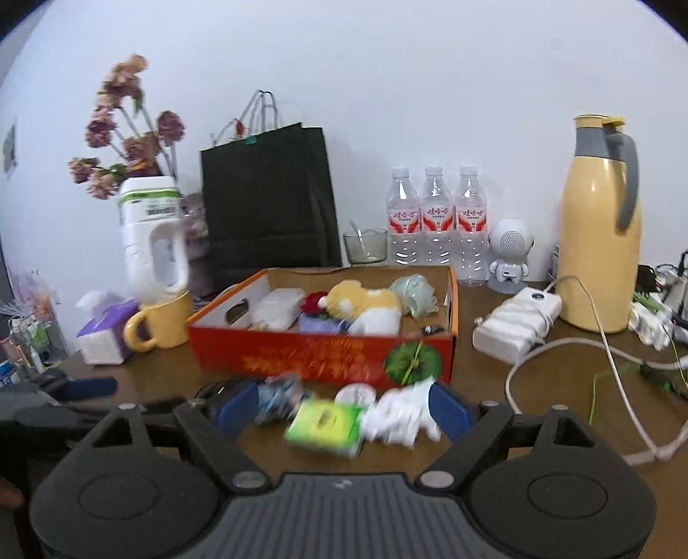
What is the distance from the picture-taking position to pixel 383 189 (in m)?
0.59

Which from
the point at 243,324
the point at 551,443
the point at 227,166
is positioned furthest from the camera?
the point at 227,166

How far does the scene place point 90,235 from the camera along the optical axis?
2.976 ft

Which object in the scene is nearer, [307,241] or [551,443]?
[551,443]

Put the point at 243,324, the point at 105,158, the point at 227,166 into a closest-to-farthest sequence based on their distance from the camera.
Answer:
the point at 243,324, the point at 227,166, the point at 105,158

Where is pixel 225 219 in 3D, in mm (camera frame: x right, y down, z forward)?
(-238, -180, 589)

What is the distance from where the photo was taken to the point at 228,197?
57.0 cm

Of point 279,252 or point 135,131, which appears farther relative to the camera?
point 135,131

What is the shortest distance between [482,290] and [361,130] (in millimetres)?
381

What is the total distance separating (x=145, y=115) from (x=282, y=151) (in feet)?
1.73

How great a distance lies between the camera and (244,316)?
0.50 meters

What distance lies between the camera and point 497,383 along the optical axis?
31.1cm

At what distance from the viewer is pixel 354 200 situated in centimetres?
61.6

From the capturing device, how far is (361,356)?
31.4 cm

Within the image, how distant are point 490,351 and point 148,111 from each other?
0.97 meters

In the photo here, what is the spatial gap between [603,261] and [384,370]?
0.33m

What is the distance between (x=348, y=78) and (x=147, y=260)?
0.50 m

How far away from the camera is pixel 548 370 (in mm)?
312

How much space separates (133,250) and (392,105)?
1.707ft

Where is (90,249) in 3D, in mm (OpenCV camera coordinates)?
(-983, -233, 936)

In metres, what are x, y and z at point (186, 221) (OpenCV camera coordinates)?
(-0.341, -0.190, 0.614)

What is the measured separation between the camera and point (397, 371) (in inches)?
12.21

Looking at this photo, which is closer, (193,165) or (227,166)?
(227,166)
